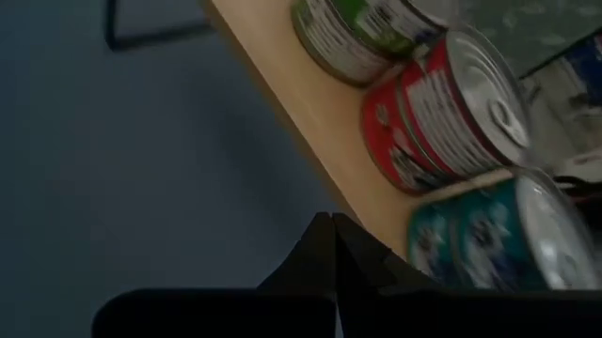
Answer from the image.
The point at (314, 115) closer than 100 mm to the lens?
1. No
2. Yes
1. No
Does the camera see the point at (401, 264) from a shorter distance than the point at (368, 37)?
1. Yes
2. No
1. Yes
Distance of the point at (568, 259) from the lens?
1. 146 mm
2. 95 mm
1. 146 mm
Please report the distance between the lens and the point at (514, 51).
1. 1958 mm
2. 2868 mm
3. 4202 mm
4. 1336 mm
4. 1336 mm
